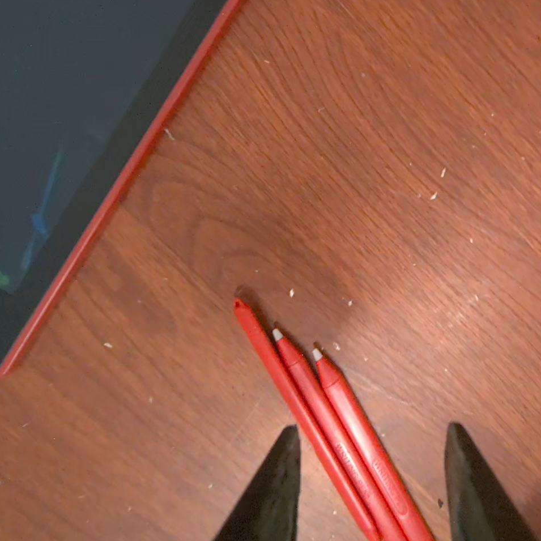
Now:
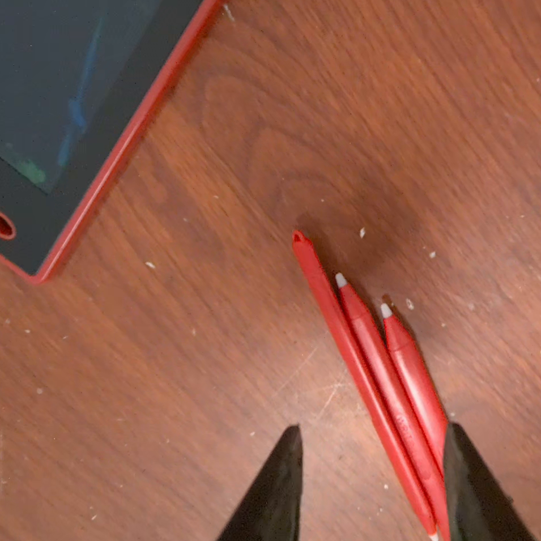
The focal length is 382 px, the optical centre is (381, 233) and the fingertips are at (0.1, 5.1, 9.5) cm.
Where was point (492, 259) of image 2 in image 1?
[396, 301]
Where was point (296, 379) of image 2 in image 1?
[246, 428]
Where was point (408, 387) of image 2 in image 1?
[344, 418]
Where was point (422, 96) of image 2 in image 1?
[327, 183]
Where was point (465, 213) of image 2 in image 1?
[371, 267]
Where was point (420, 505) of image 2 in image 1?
[365, 522]
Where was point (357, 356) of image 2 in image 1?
[297, 397]
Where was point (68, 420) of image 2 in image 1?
[28, 507]
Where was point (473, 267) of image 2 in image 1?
[382, 309]
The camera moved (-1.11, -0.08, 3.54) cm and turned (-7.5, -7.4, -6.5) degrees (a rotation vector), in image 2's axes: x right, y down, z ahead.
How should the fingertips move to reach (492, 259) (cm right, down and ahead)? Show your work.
In image 1: (396, 301)
Lens distortion: small
With the camera's turn undone = (396, 301) rotated by (7.5, 7.4, 6.5) degrees = (440, 255)
Disparity in x = 440 - 492 = -52 px
Pixels from centre = 440 - 381 = 59 px
Depth = (focal length * move right - pixels from centre * move ahead) / disparity = (382 * (-1.11) - 59 * 3.54) / (-52) = (-424.02 - 208.86) / (-52) = -632.88 / (-52) = 12.2 cm
Right of the camera = (x - centre x) * depth / focal length = (492 - 381) * 12.2 / 382 = 3.5 cm
Down from the camera = (y - centre y) * depth / focal length = (259 - 233) * 12.2 / 382 = 0.8 cm
Offset = (right, down, depth) - fingertips = (3.5, 0.8, 12.2) - (0.1, 5.1, 9.5) = (3.4, -4.3, 2.7) cm
If I closed now, would that point be between the fingertips? no
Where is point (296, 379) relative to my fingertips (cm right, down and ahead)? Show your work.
In image 1: (246, 428)
Lens distortion: small, but non-square pixels can throw off triangulation
Estimated depth ≈ 13.2 cm
Right of the camera ≈ -2.9 cm
Down from the camera ≈ 4.7 cm
Offset = (right, down, depth) - fingertips = (-2.9, 4.7, 13.2) - (0.1, 5.1, 9.5) = (-3.0, -0.4, 3.7) cm
If I closed now, would that point be between the fingertips? no
